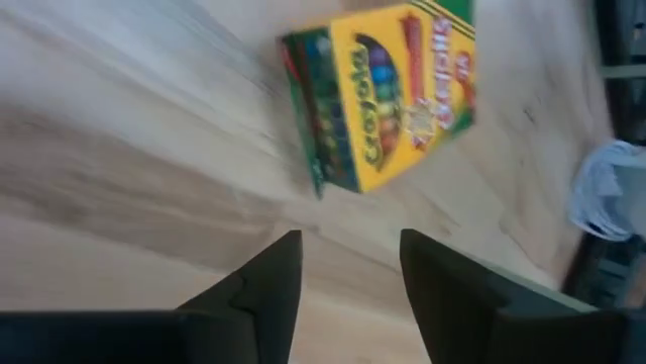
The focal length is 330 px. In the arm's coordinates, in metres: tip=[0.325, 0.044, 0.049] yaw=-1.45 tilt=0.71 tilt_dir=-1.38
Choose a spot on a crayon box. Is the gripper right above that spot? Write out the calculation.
Crayon box: pixel (380, 64)
Where the gripper would land: (259, 194)
Offset right in the picture ≈ 0.047 m
Offset up in the picture ≈ 0.059 m
Picture right, in the arm's axes = (cos(yaw), sin(yaw)) = (cos(-1.45), sin(-1.45)) = (0.121, -0.993)
Picture up, in the arm's axes = (-sin(yaw), cos(yaw)) = (0.993, 0.121)
Move = offset right * picture right + offset up * picture up = 0.047 * (0.121, -0.993) + 0.059 * (0.993, 0.121) = (0.064, -0.040) m
New position = tip + move = (0.325, 0.044) + (0.064, -0.040) = (0.389, 0.004) m
Distance to move = sqrt(0.064^2 + (-0.040)^2) = 0.075 m
Lined up (within 0.02 m)? 0.075 >= 0.02, so no
